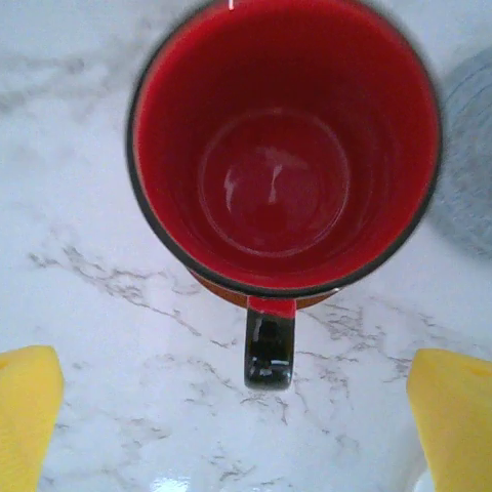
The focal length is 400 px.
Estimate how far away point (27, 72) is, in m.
0.214
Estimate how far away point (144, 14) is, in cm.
21.0
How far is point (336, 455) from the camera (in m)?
0.202
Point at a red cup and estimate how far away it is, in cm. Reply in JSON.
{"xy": [285, 144], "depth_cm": 19.0}
